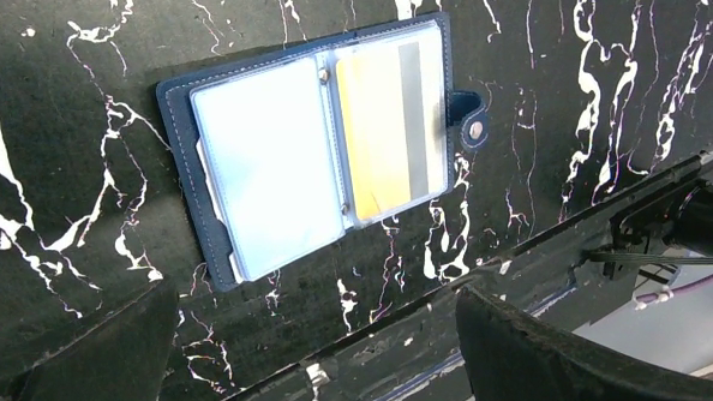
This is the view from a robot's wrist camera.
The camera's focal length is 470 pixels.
(1) Are my fingertips within 9 inches of the card holder @ (313,141)? (Y/N)
Solution: Y
